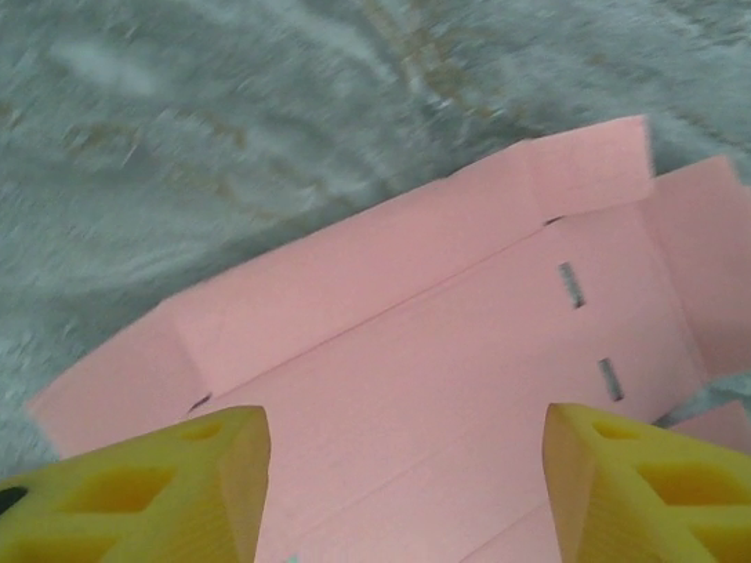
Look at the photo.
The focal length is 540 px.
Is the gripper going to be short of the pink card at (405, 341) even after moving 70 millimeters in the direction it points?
Yes
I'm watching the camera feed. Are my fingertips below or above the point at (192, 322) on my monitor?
Below
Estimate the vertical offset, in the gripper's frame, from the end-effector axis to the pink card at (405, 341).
Down 55 millimeters
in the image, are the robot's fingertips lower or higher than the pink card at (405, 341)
Lower
